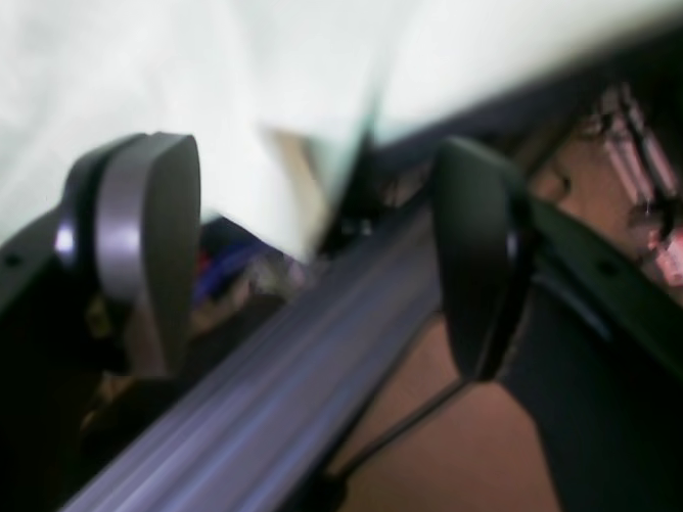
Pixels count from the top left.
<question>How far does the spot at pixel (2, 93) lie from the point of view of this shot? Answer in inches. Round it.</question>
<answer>Close to 11 inches.</answer>
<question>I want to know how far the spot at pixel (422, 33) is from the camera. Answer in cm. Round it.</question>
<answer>Looks like 13 centimetres.</answer>
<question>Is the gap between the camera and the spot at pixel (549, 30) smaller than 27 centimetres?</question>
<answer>Yes</answer>
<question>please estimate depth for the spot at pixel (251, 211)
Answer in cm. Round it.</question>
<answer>The spot at pixel (251, 211) sits about 20 centimetres away.</answer>
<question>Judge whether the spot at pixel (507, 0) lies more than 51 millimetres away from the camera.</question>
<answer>Yes</answer>
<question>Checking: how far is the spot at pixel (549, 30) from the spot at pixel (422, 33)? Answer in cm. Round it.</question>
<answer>They're about 3 centimetres apart.</answer>
